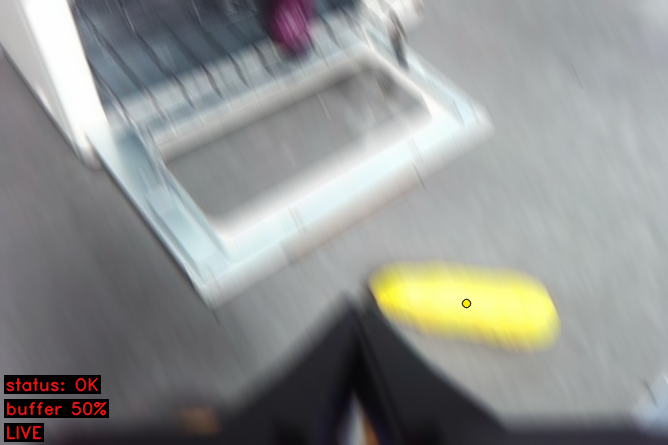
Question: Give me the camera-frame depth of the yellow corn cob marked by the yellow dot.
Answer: Approximately 0.392 m.

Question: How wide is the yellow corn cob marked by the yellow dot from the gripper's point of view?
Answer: Around 0.043 m across.

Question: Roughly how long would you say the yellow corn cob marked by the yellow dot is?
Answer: Estimated 0.138 m.

